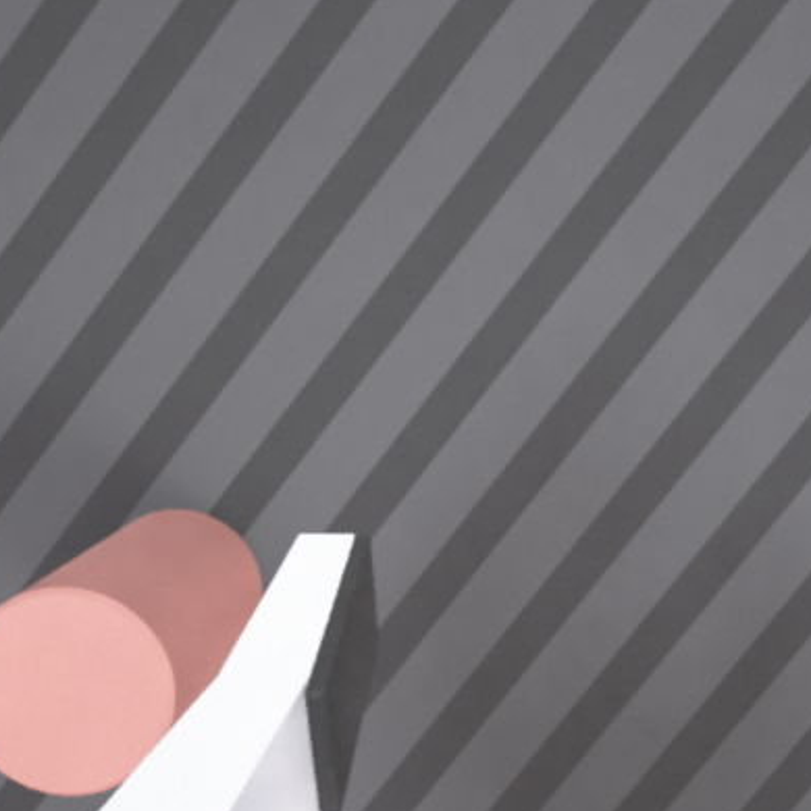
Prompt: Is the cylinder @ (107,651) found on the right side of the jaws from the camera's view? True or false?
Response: false

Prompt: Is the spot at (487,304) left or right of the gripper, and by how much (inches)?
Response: left 1 inch

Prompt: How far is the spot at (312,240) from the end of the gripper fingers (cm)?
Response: about 14 centimetres

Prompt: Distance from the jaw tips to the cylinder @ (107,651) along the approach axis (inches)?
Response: about 2 inches

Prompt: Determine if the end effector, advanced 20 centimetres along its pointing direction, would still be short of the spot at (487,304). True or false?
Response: false

